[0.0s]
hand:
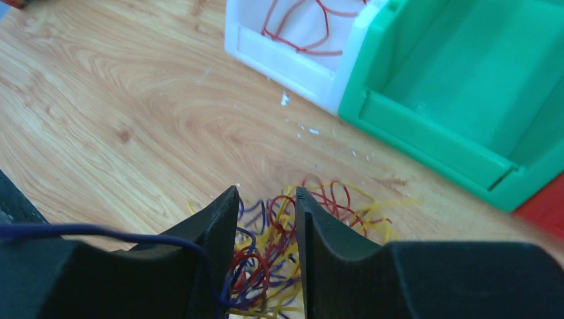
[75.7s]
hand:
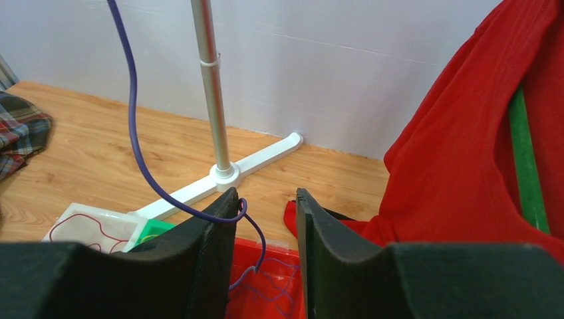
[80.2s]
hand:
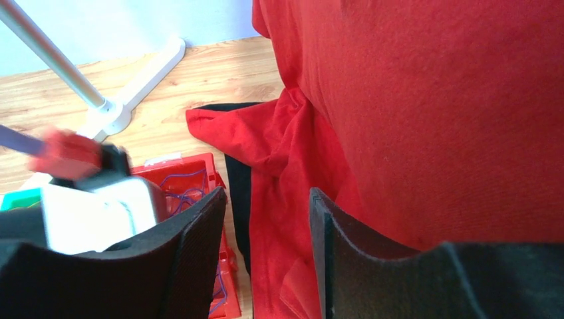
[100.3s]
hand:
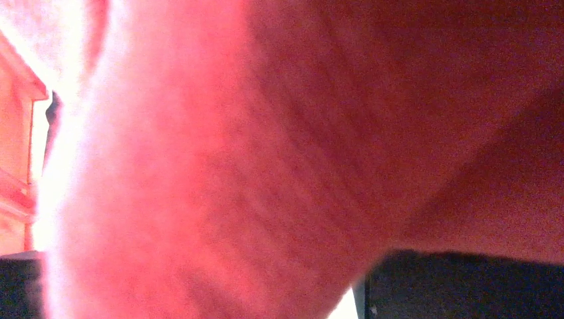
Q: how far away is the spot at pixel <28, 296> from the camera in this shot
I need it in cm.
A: About 5.2 centimetres
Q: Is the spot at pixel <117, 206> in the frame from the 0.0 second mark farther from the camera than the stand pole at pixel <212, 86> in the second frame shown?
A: No
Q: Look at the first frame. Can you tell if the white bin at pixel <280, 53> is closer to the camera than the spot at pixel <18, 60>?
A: Yes
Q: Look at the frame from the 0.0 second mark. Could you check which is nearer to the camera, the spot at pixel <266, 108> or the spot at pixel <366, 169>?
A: The spot at pixel <366, 169>
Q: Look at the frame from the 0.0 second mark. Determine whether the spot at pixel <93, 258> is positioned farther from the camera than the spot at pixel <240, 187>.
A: No
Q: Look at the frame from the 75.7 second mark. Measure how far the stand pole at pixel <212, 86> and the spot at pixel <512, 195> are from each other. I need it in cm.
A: About 34.2 centimetres
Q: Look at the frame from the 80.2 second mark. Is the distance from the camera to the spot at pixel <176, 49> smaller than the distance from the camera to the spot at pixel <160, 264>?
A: No
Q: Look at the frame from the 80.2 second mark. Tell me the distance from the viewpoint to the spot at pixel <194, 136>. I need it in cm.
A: About 43.0 centimetres
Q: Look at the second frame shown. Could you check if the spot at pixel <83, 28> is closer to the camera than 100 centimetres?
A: Yes
